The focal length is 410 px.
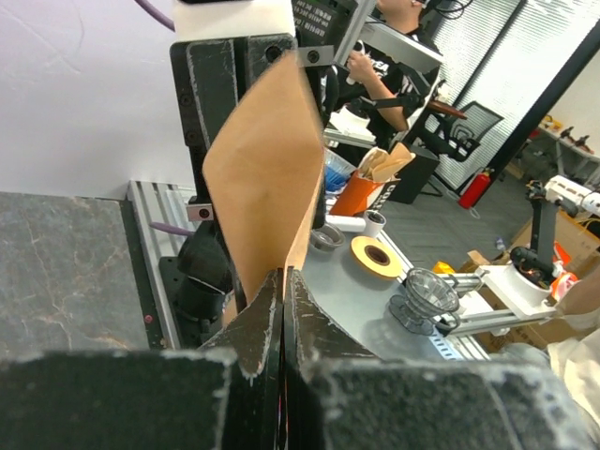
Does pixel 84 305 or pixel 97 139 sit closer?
pixel 84 305

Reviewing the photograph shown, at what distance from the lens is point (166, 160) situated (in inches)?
29.25

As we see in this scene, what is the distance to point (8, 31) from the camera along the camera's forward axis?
0.513 metres

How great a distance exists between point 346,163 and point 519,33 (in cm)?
376.0

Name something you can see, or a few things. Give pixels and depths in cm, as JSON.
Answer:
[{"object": "brown paper", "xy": [275, 178], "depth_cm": 13.1}]

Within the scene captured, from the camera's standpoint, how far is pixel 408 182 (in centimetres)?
321.4

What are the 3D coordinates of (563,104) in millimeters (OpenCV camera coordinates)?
(2447, -1120, 3792)

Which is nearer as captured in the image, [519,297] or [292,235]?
[292,235]

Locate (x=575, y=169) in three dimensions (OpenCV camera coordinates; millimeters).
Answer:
(2631, -535, 3913)

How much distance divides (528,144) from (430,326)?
4.114 metres

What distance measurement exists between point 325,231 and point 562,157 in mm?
4062

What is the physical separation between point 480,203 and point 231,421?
447.6cm

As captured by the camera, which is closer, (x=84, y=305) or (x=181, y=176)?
(x=84, y=305)

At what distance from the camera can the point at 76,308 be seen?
19.24 inches

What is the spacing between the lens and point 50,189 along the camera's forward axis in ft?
2.215

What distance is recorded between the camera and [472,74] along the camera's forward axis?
12.968ft

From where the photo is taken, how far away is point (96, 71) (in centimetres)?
59.1

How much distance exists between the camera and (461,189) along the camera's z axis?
12.876 ft
